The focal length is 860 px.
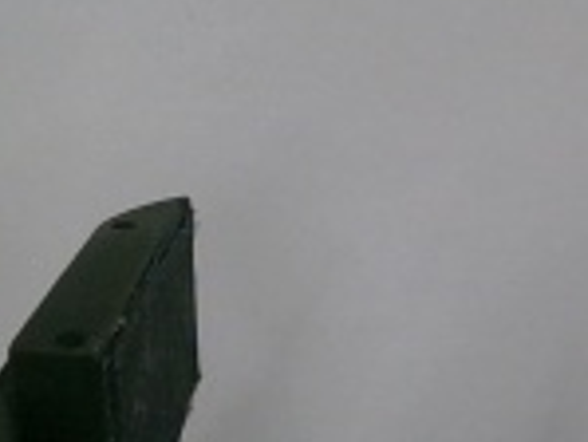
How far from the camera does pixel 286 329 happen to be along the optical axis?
0.561 ft

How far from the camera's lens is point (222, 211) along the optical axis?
17.9cm

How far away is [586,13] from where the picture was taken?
22.6 cm

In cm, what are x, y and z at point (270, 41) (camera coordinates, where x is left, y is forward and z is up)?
(0.5, 19.9, 4.1)

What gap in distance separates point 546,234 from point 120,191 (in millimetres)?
95

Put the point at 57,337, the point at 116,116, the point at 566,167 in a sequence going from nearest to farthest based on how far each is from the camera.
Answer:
the point at 57,337
the point at 116,116
the point at 566,167

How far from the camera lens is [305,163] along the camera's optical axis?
0.617ft

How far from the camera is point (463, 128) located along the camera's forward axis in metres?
0.202

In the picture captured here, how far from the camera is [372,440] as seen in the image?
0.165 meters

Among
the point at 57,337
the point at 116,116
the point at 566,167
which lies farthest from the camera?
the point at 566,167

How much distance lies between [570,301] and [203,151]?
87 millimetres

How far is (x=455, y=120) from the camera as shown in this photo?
20.2cm

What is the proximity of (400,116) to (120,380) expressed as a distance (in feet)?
0.443

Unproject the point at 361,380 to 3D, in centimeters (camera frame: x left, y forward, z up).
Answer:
(-1.4, 17.0, -3.2)

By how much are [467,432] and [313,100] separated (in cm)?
8.0

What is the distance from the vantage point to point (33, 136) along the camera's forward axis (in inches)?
6.94

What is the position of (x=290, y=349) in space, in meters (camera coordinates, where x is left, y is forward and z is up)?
(0.001, 0.169, -0.025)

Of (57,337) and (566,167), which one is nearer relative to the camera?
(57,337)

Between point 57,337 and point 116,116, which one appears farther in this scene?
point 116,116

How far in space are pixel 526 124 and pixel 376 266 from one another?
5.7 centimetres

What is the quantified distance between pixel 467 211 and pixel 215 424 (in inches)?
2.94

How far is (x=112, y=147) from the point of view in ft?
0.588
